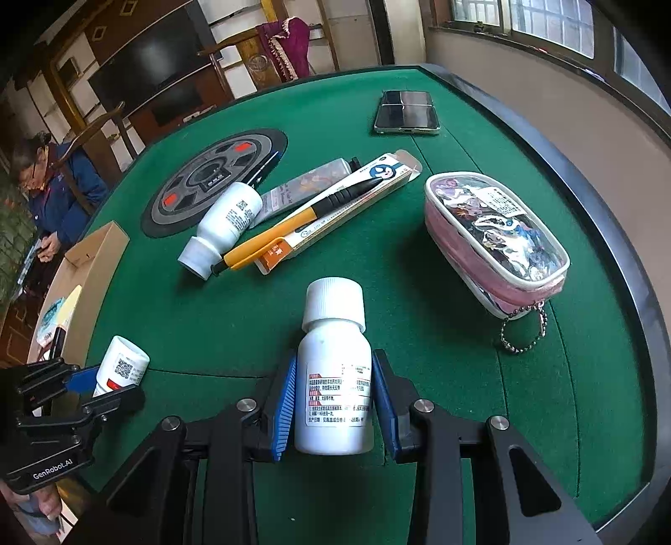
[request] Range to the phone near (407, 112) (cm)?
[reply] Depth: 26cm.
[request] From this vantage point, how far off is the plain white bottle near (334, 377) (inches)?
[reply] 4in or so.
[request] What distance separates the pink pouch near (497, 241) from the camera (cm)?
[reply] Its depth is about 11cm.
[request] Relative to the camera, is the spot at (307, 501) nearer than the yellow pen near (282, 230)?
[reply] yes
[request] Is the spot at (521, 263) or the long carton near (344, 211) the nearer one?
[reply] The spot at (521, 263) is closer to the camera.
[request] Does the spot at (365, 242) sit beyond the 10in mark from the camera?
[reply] no
